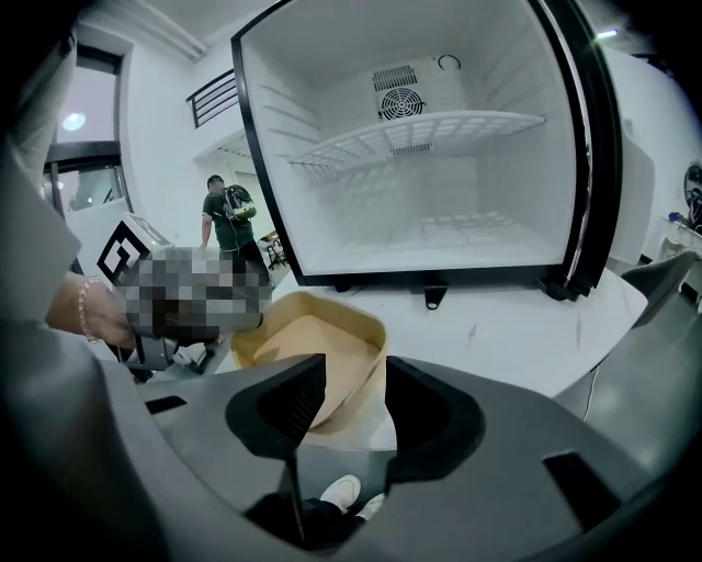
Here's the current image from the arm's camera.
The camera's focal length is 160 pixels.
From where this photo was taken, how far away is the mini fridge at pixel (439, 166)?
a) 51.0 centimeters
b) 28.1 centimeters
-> b
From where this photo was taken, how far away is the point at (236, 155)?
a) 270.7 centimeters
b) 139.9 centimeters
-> a
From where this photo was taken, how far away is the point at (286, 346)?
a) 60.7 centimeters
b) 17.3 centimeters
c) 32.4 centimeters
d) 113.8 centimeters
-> b
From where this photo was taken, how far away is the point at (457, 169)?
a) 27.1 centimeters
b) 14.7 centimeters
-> a
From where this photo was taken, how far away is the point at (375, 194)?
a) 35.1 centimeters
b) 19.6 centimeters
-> a
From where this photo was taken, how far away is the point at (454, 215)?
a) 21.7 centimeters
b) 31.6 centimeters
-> b
